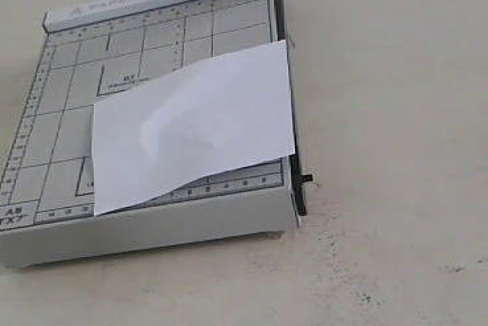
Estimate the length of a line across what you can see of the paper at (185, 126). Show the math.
Actual span ≈ 12.1 cm
Opposite edges: (93, 157), (290, 93)
Span in the image = √((290 - 93)² + (157 - 93)²) = 207 px
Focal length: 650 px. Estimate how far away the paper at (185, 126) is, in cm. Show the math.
Distance = focal length × actual span / span in the image = 650 × 12.1 / 207 = 38.0 cm
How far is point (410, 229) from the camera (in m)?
0.341
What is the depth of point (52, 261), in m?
0.385
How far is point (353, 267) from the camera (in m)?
0.335
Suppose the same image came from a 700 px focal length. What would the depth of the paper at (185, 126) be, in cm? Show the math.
Distance = focal length × actual span / span in the image = 700 × 12.1 / 207 = 40.9 cm
